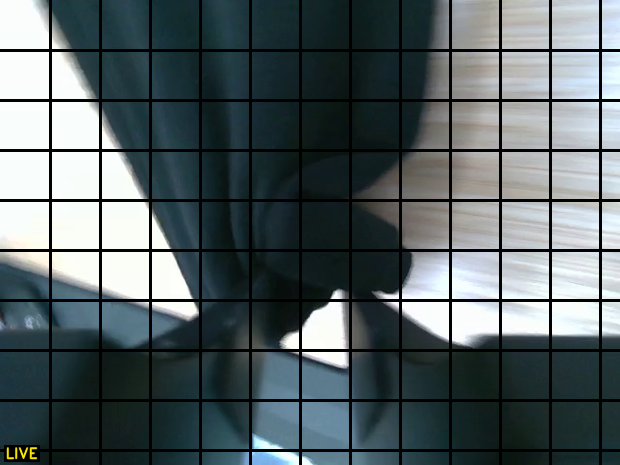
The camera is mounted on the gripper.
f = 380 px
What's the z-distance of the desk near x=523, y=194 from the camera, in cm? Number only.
11.2
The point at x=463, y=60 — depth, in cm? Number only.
9.9
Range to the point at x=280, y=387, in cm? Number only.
23.1
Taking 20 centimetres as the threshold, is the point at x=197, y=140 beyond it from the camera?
No.
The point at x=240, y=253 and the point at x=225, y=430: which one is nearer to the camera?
point at x=225, y=430
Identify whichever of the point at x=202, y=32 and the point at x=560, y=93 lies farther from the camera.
point at x=202, y=32
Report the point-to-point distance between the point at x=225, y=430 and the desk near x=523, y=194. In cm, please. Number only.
10.2
